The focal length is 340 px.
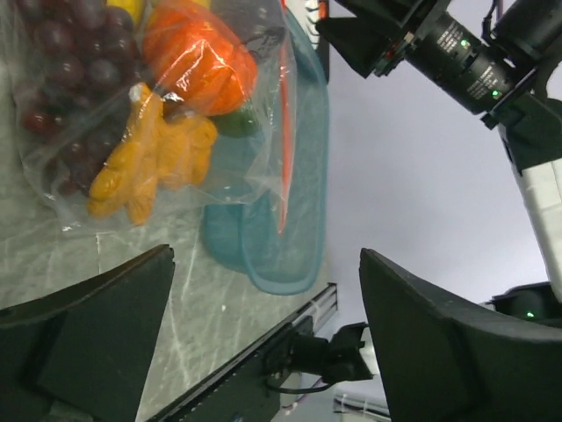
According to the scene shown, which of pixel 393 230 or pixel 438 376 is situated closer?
pixel 438 376

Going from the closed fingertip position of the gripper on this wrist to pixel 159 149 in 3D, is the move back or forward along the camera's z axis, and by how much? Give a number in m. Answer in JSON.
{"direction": "forward", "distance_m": 0.086}

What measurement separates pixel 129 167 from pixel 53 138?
5.8 centimetres

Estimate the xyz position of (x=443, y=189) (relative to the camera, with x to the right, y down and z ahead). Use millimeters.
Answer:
(360, -52, 751)

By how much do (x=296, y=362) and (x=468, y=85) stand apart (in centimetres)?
48.2

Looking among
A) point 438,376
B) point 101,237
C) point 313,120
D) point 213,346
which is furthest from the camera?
point 313,120

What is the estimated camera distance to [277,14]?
0.29m

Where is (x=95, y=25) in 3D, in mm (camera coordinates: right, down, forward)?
(-115, -117, 212)

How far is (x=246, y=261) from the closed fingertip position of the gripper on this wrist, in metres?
0.20

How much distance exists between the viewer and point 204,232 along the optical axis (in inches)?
16.22

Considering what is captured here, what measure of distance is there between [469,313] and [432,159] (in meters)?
0.75

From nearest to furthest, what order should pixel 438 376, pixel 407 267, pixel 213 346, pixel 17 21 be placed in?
pixel 438 376, pixel 17 21, pixel 213 346, pixel 407 267

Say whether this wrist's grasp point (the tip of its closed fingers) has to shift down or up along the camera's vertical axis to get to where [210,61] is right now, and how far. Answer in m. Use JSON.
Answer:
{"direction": "up", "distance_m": 0.113}

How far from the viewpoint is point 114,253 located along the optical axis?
0.30m

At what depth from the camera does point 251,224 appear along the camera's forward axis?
0.51 meters

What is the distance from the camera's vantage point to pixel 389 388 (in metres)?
0.11

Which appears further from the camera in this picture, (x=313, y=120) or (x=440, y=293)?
(x=313, y=120)

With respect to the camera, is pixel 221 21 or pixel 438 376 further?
pixel 221 21

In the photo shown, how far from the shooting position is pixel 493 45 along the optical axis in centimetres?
33.7

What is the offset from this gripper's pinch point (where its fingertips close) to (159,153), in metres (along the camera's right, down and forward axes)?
(-0.077, -0.059, 0.088)

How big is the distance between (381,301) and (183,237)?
29.8 cm

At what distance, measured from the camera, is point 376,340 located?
124 mm

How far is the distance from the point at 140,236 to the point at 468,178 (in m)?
0.68

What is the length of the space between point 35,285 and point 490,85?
434mm

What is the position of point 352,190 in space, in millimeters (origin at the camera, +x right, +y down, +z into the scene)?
(178, -56, 841)

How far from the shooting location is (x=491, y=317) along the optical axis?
0.08 meters

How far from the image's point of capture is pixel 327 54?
78.9 cm
